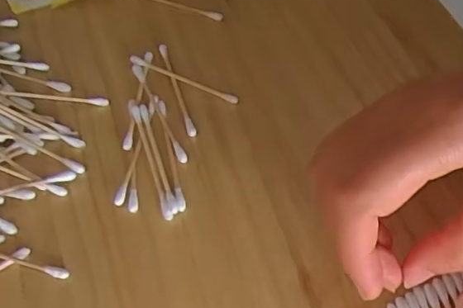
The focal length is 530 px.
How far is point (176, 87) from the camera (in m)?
0.313
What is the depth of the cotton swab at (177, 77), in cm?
31.8
